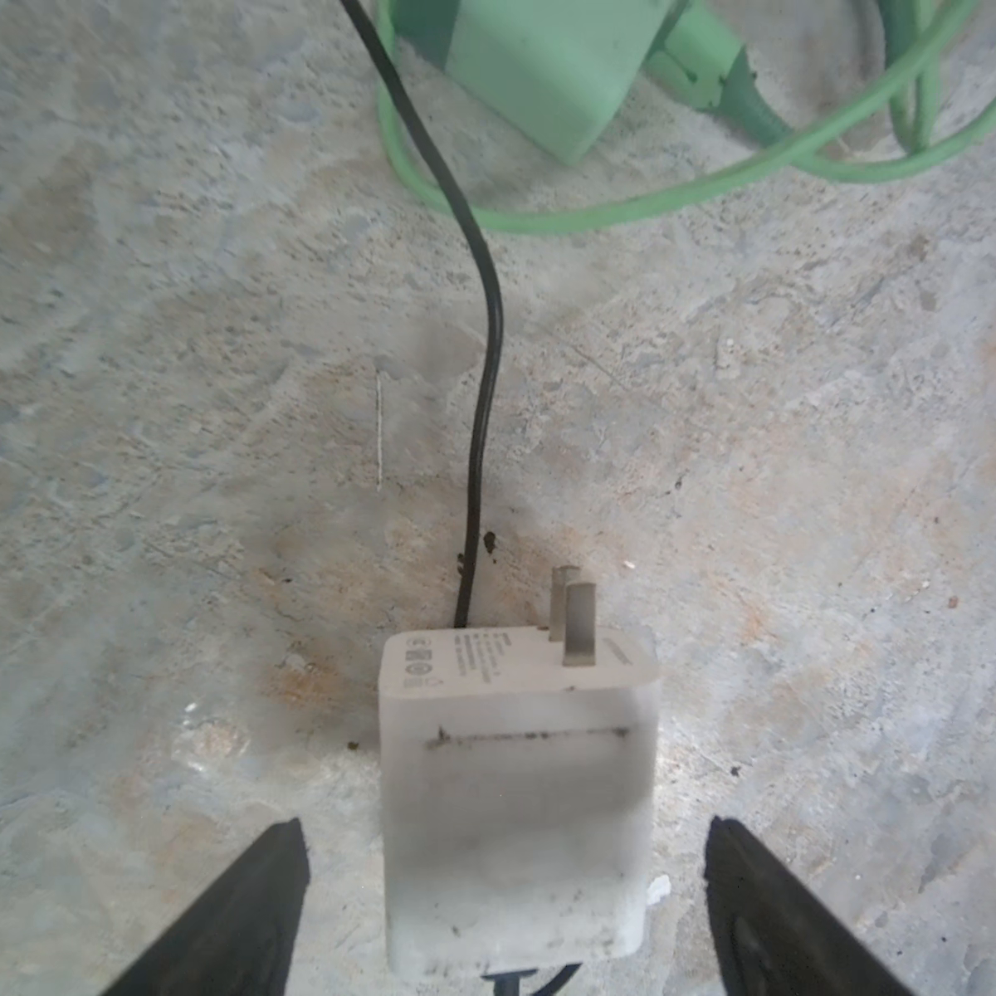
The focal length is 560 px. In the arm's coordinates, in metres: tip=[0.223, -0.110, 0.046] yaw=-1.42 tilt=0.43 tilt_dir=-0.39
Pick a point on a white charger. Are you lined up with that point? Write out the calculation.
White charger: pixel (519, 717)
Spot straight below the gripper: (492, 823)
Gap right in the image ≈ 0.005 m
Gap up in the image ≈ 0.018 m
Image right, in the arm's axes = (cos(yaw), sin(yaw)) = (cos(-1.42), sin(-1.42)) = (0.150, -0.989)
Image up, in the arm's axes = (-sin(yaw), cos(yaw)) = (0.989, 0.150)
Move = gap right × image right + gap up × image up = 0.005 × (0.150, -0.989) + 0.018 × (0.989, 0.150) = (0.019, -0.002) m
Target = tip + move = (0.223, -0.110) + (0.019, -0.002) = (0.242, -0.112) m
Length of the move = √(0.019² + (-0.002)²) = 0.019 m
Lined up (within 0.02 m)? 0.019 < 0.02, so yes
